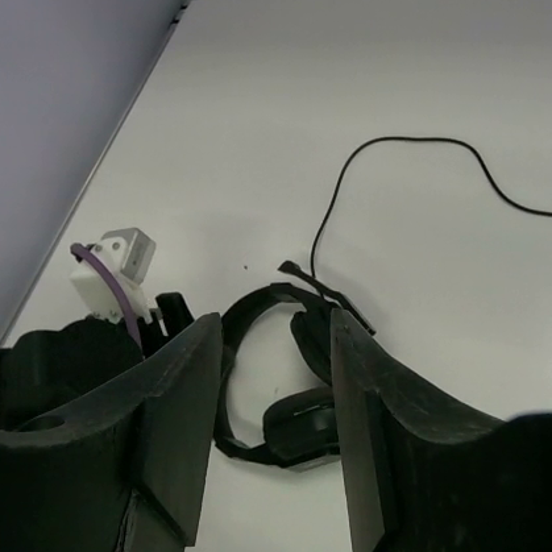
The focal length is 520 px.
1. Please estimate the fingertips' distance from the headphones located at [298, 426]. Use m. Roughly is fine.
0.26 m
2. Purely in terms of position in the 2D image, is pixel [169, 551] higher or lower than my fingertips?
lower
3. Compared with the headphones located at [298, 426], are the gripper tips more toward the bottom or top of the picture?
top
